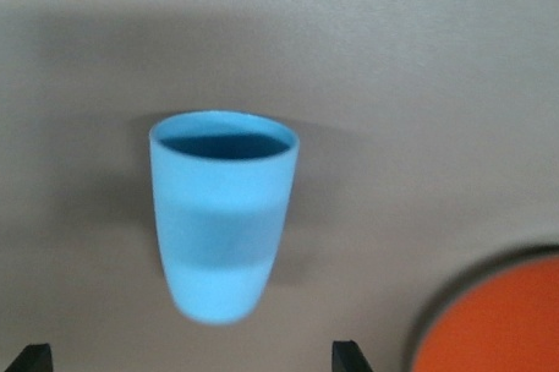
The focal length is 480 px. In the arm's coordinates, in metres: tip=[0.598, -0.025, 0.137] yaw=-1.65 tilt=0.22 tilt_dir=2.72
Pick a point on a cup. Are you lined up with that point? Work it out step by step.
Cup: at (222, 214)
Spot straight below the gripper: (212, 249)
Error right in the picture ≈ 0.004 m
Error up in the picture ≈ 0.020 m
Picture right, in the arm's axes = (cos(yaw), sin(yaw)) = (cos(-1.65), sin(-1.65)) = (-0.079, -0.997)
Picture up, in the arm's axes = (-sin(yaw), cos(yaw)) = (0.997, -0.079)
Move = error right × picture right + error up × picture up = 0.004 × (-0.079, -0.997) + 0.020 × (0.997, -0.079) = (0.020, -0.006) m
New position = tip + move = (0.598, -0.025) + (0.020, -0.006) = (0.618, -0.031) m
Distance to move = √(0.020² + (-0.006)²) = 0.021 m
Lined up (within 0.02 m)? 0.021 ≥ 0.02, so no
